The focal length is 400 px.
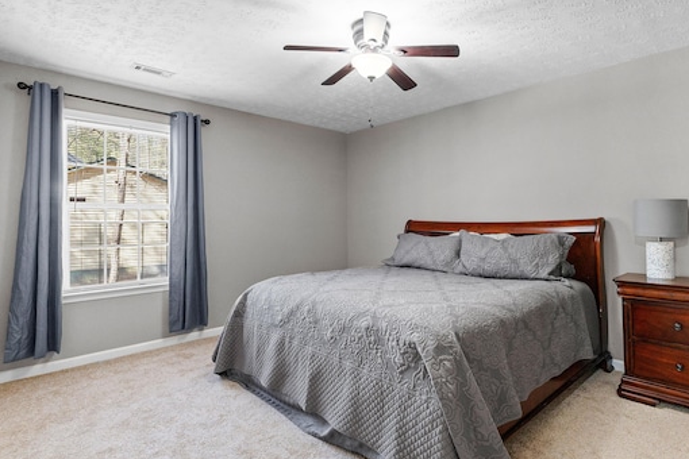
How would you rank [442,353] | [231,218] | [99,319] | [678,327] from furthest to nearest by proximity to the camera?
[231,218] > [99,319] > [678,327] > [442,353]

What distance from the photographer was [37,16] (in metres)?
2.55

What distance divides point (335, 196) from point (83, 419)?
3.58 meters

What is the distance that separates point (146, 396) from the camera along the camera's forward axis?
2.81 m

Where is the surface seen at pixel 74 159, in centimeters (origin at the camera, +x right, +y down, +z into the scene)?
(-230, -59, 360)

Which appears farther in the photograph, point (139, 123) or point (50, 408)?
point (139, 123)

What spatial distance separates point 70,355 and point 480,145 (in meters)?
4.12

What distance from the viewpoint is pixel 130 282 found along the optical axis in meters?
3.82

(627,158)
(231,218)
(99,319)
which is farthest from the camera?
(231,218)

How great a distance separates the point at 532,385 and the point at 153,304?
11.0ft

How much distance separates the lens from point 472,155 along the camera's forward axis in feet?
13.3

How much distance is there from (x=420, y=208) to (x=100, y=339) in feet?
11.0

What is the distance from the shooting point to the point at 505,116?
12.4ft

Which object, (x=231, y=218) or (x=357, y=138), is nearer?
(x=231, y=218)

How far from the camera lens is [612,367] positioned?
3.07 m

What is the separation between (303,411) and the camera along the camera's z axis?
2.37 metres

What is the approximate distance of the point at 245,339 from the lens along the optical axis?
2.93m

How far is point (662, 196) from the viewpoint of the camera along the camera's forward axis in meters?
2.86

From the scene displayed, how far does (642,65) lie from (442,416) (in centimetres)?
307

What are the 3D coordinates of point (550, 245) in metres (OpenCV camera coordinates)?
(1.61, 0.12, 3.04)

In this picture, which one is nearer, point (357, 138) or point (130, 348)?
point (130, 348)

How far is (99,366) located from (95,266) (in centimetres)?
86

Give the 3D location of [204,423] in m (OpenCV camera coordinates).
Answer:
(-0.81, 1.14, 2.41)
